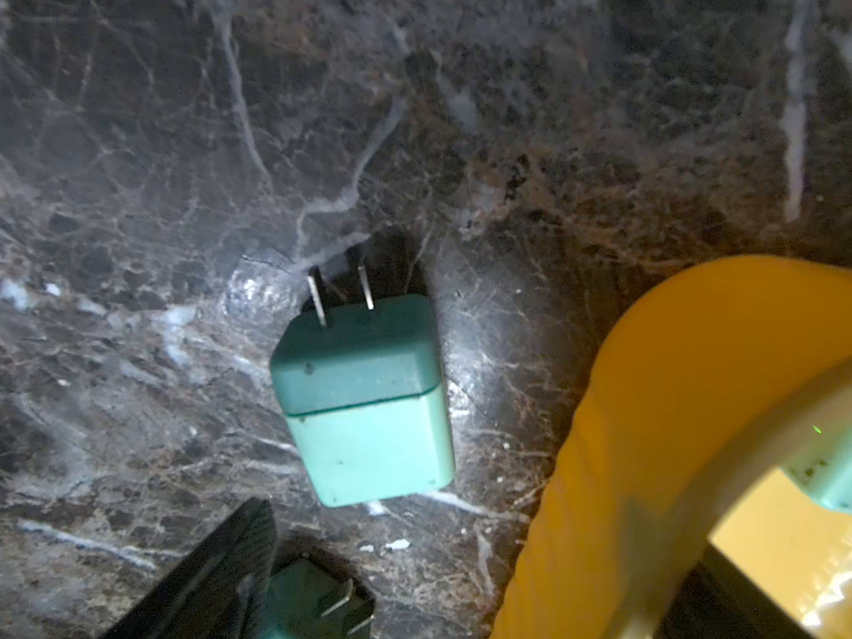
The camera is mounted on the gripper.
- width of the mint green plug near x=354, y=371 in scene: 3.9 cm
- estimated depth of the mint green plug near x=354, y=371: 9.6 cm
